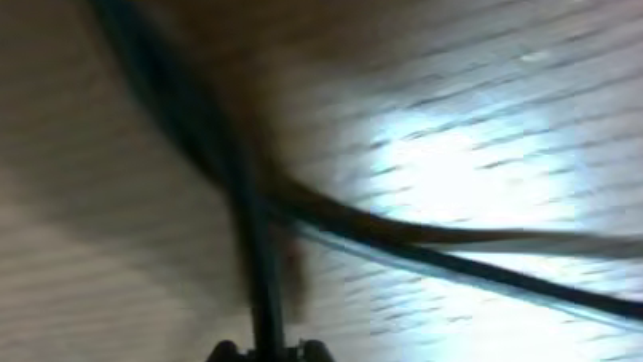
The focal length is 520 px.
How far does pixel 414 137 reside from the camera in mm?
79

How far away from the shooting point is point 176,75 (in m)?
0.072

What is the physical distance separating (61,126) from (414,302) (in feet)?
0.224

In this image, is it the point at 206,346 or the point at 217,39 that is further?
the point at 206,346

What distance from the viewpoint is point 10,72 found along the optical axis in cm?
7.2

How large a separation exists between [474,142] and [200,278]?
5.3 centimetres

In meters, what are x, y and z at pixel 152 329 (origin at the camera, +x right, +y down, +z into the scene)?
(-0.035, 0.030, 0.102)

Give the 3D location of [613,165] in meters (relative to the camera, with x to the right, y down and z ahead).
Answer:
(0.044, -0.002, 0.082)

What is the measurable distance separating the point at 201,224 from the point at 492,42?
0.053m

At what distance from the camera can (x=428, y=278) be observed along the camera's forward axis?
9.4 centimetres

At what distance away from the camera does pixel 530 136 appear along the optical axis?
0.261 ft

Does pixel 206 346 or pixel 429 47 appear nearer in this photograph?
pixel 429 47

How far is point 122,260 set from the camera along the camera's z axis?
0.304 feet

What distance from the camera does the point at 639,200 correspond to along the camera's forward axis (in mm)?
86

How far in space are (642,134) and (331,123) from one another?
45mm

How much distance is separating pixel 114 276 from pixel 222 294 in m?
0.021

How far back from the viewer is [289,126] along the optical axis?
0.256ft

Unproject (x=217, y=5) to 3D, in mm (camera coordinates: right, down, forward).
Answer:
(-14, -23, 68)

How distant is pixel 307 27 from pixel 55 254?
0.205 ft

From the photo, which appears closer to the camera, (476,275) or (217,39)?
(217,39)

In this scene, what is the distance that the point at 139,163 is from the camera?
0.266 feet
